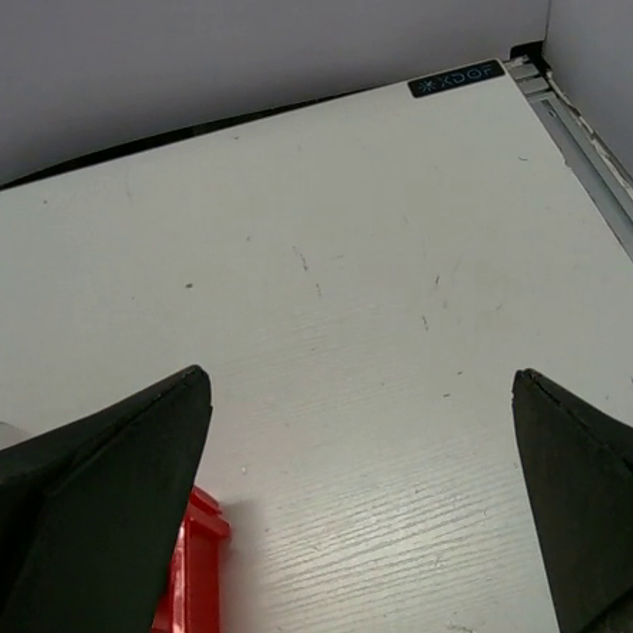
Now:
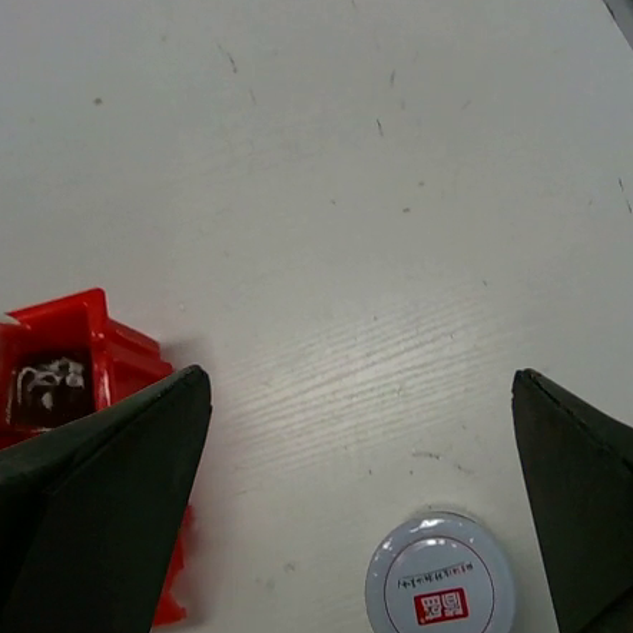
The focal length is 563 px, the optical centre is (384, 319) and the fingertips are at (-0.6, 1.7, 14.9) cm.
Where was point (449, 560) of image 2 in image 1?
out of view
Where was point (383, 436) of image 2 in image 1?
[420, 606]
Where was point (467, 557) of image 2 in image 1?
out of view
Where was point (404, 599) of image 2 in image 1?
out of view
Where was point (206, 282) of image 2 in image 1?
[267, 449]
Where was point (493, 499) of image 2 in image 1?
out of view
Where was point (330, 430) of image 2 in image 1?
[371, 597]
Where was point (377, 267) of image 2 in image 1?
[419, 444]
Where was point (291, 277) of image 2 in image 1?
[342, 448]
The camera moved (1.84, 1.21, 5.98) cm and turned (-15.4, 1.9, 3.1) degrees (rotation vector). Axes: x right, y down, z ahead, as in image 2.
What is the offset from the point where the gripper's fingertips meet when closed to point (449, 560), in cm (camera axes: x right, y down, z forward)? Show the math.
Same point in image 1: out of view, so can't triangulate
Estimated depth ~ 23.0 cm
Right of the camera = (x - centre x) * depth / focal length = (449 - 384) * 23.0 / 563 = 2.7 cm
Down from the camera = (y - centre y) * depth / focal length = (560 - 319) * 23.0 / 563 = 9.8 cm
From the fingertips = (right, down, depth) - fingertips = (2.7, 9.8, 23.0) - (-0.6, 1.7, 14.9) = (3.3, 8.1, 8.1) cm
Would the fingertips close on that exact spot? no
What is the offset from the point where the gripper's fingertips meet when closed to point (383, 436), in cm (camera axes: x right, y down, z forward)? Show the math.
Same point in image 1: (420, 606)
Lens distortion: small
Without the rotation = (420, 606) rotated by (15.4, -1.9, -3.1) degrees = (409, 433)
Parallax in x = 409 - 383 = 26 px
Pixels from centre = 409 - 384 = 25 px
Depth = (focal length * move right - pixels from centre * move ahead) / parallax = (563 * 1.84 - 25 * 5.98) / 26 = (1035.92 - 149.5) / 26 = 886.42 / 26 = 34.1 cm
Right of the camera = (x - centre x) * depth / focal length = (383 - 384) * 34.1 / 563 = -0.1 cm
Down from the camera = (y - centre y) * depth / focal length = (436 - 319) * 34.1 / 563 = 7.1 cm
From the fingertips = (right, down, depth) - fingertips = (-0.1, 7.1, 34.1) - (-0.6, 1.7, 14.9) = (0.5, 5.4, 19.2) cm
Would the fingertips close on that exact spot? no
